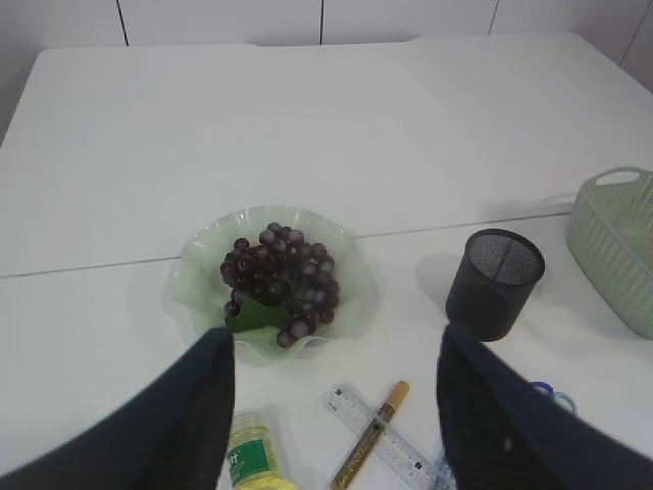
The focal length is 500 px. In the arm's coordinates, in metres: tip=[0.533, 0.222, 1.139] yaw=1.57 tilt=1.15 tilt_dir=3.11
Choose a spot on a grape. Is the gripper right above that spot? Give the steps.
Grape: at (284, 339)
Spot straight below the gripper: below the picture
Offset right in the picture ≈ -0.022 m
Offset up in the picture ≈ 0.232 m
Picture right, in the arm's axes = (cos(yaw), sin(yaw)) = (cos(1.57), sin(1.57)) = (0.001, 1.000)
Picture up, in the arm's axes = (-sin(yaw), cos(yaw)) = (-1.000, 0.001)
Move = offset right × picture right + offset up × picture up = -0.022 × (0.001, 1.000) + 0.232 × (-1.000, 0.001) = (-0.232, -0.022) m
Target = tip + move = (0.533, 0.222) + (-0.232, -0.022) = (0.301, 0.200) m
Distance to move = √((-0.232)² + (-0.022)²) = 0.233 m
Lined up (within 0.02 m)? 0.233 ≥ 0.02, so no
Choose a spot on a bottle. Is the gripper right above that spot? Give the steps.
Bottle: at (252, 461)
Spot straight below the gripper: below the picture
Offset right in the picture ≈ -0.039 m
Offset up in the picture ≈ 0.097 m
Picture right, in the arm's axes = (cos(yaw), sin(yaw)) = (cos(1.57), sin(1.57)) = (0.001, 1.000)
Picture up, in the arm's axes = (-sin(yaw), cos(yaw)) = (-1.000, 0.001)
Move = offset right × picture right + offset up × picture up = -0.039 × (0.001, 1.000) + 0.097 × (-1.000, 0.001) = (-0.097, -0.039) m
Target = tip + move = (0.533, 0.222) + (-0.097, -0.039) = (0.436, 0.183) m
Distance to move = √((-0.097)² + (-0.039)²) = 0.105 m
Lined up (within 0.02 m)? 0.105 ≥ 0.02, so no
